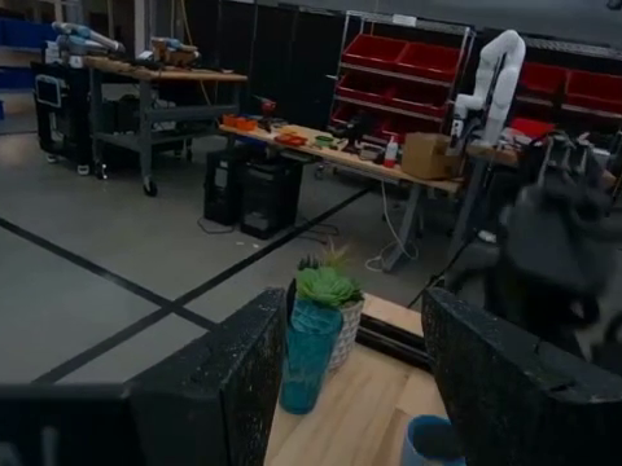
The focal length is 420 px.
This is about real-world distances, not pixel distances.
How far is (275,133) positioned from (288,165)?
0.881ft

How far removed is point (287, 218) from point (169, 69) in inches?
63.52

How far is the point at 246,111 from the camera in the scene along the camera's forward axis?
145.14 inches

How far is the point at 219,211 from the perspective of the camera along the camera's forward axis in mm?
3296

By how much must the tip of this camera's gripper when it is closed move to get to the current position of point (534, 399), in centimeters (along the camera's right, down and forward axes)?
(1.9, 0.4, -4.9)

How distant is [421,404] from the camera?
2.252 feet

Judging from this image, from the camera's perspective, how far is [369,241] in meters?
3.480

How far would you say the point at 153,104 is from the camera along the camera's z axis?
11.602 ft

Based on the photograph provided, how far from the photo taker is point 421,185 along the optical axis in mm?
2828

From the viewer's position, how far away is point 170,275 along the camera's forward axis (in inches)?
99.33

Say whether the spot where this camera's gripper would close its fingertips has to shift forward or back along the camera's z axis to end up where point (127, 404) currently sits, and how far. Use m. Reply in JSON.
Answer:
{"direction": "back", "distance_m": 0.074}

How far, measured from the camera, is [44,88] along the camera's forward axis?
361.0 cm

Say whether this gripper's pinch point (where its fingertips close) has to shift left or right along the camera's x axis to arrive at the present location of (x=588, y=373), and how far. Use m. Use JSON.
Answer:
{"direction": "right", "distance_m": 0.029}

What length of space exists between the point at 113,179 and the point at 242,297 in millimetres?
2119

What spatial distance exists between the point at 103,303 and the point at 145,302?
0.670 feet

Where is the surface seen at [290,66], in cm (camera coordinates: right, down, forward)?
(-22.4, -187.3, 473.7)

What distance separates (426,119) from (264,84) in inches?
75.27

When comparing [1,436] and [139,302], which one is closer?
[1,436]

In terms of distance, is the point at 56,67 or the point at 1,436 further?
the point at 56,67

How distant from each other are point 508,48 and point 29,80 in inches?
217.65

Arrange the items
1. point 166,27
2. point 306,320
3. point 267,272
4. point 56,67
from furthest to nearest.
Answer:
point 166,27
point 56,67
point 267,272
point 306,320

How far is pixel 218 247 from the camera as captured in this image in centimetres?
293.8

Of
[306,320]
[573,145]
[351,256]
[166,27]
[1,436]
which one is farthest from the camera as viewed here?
[166,27]

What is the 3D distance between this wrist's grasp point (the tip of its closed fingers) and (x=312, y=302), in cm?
55.8

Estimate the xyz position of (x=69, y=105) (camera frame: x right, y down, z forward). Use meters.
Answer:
(-2.027, -1.072, 3.564)

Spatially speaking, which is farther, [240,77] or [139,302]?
[240,77]

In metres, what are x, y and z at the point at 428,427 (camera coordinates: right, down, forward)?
(0.145, 0.242, 0.511)
